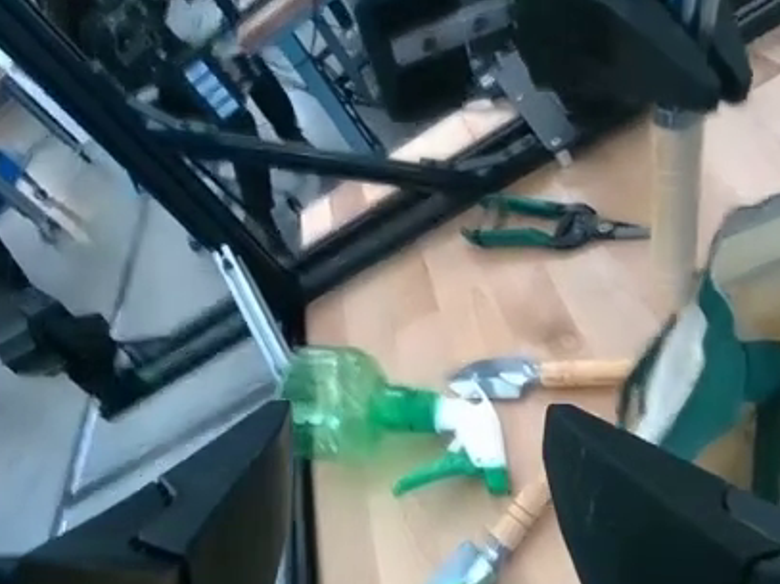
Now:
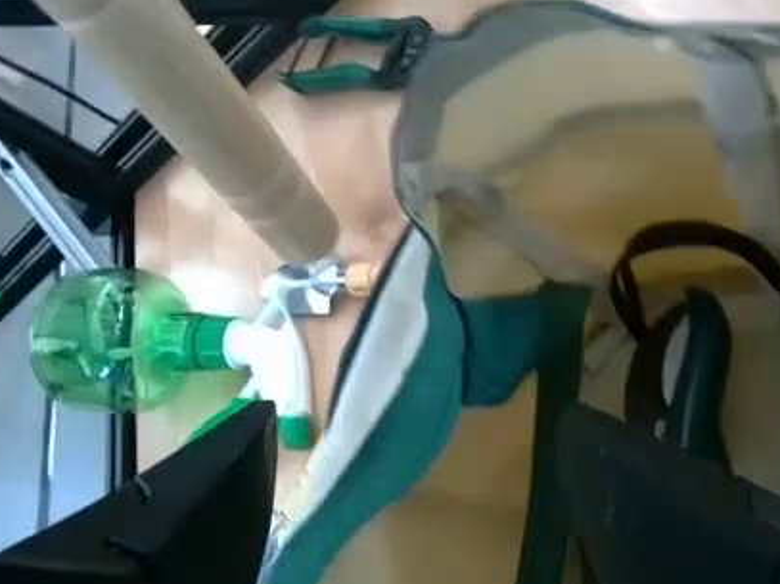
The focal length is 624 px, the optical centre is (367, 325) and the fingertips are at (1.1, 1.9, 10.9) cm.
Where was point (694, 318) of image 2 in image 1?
out of view
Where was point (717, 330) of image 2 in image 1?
out of view
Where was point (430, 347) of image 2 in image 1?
[711, 369]
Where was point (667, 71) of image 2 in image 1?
out of view
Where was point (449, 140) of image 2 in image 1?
[716, 263]
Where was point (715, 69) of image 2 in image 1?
out of view
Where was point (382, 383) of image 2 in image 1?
[676, 389]
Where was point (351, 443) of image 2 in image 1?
[669, 414]
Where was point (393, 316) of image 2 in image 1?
[678, 355]
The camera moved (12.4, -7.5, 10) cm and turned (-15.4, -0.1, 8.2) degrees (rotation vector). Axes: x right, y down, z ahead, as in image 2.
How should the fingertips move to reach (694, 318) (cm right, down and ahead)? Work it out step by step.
Same point in image 1: out of view, so can't triangulate
Depth by eye: about 19.1 cm
Right of the camera = (x - centre x) * depth / focal length = (694 - 367) * 19.1 / 624 = 10.0 cm
Down from the camera = (y - centre y) * depth / focal length = (318 - 325) * 19.1 / 624 = -0.2 cm
From the fingertips = (right, down, depth) - fingertips = (10.0, -0.2, 19.1) - (1.1, 1.9, 10.9) = (8.9, -2.1, 8.2) cm
Between the fingers? no
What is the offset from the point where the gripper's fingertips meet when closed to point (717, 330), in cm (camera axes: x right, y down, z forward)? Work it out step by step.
Same point in image 1: out of view, so can't triangulate
Depth by eye: about 18.5 cm
Right of the camera = (x - centre x) * depth / focal length = (717 - 367) * 18.5 / 624 = 10.4 cm
Down from the camera = (y - centre y) * depth / focal length = (330 - 325) * 18.5 / 624 = 0.1 cm
From the fingertips = (right, down, depth) - fingertips = (10.4, 0.1, 18.5) - (1.1, 1.9, 10.9) = (9.3, -1.8, 7.6) cm
Between the fingers? no
